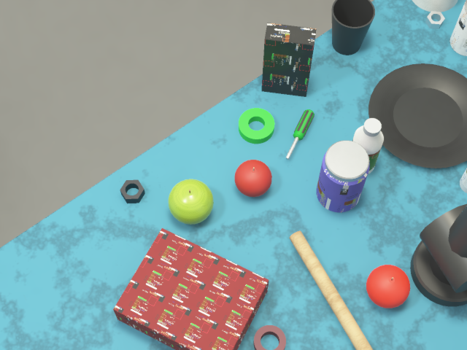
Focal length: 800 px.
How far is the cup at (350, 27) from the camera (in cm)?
157.8
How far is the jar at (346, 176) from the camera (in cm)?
139.1
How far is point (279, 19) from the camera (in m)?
2.761
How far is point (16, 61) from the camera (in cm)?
268.1
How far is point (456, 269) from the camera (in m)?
1.272
